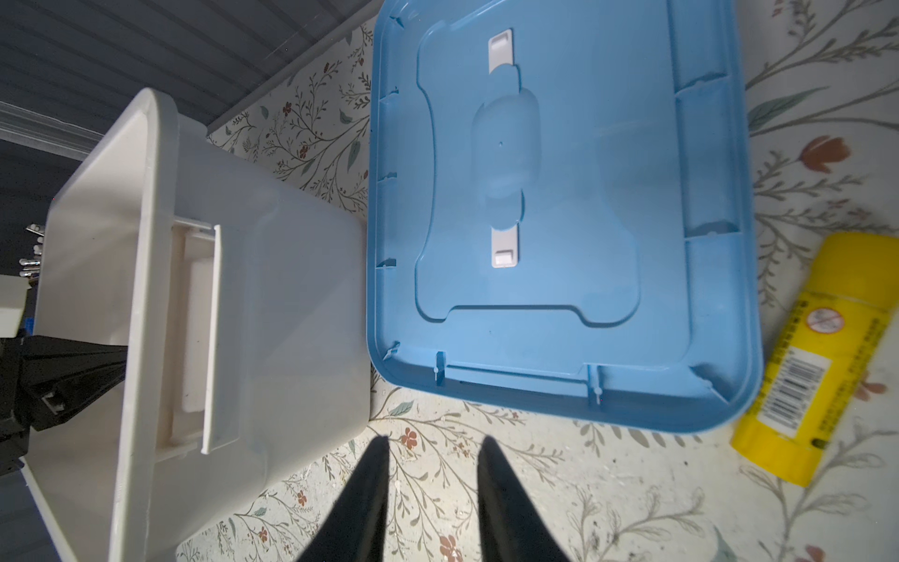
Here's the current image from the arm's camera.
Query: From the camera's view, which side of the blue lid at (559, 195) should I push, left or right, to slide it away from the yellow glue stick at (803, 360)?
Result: right
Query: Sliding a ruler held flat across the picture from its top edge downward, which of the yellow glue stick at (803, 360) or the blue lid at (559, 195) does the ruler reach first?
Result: the blue lid
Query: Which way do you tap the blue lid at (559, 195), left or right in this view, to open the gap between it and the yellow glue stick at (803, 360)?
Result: left
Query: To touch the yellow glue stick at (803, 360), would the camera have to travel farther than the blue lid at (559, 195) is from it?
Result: no
